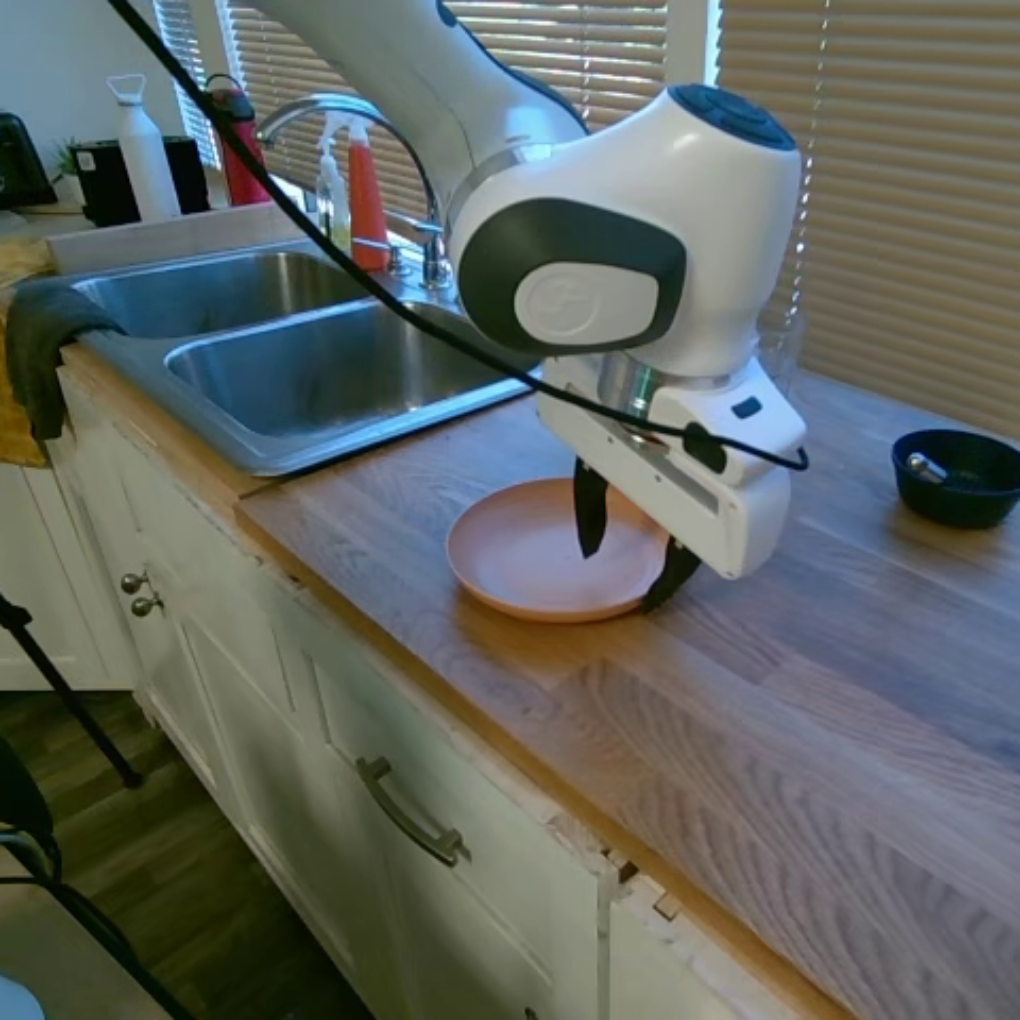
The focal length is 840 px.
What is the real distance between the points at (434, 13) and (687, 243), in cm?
16.8
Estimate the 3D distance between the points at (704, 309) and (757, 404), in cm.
7.3
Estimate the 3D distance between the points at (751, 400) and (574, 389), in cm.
13.4
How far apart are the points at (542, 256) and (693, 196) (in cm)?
7.8
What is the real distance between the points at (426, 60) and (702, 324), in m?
0.191
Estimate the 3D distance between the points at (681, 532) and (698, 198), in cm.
21.3
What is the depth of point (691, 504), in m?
0.513
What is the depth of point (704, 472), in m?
0.480
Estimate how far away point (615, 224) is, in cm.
37.8
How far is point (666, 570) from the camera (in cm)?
57.0
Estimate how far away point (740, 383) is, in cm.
47.6
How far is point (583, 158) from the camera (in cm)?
38.3
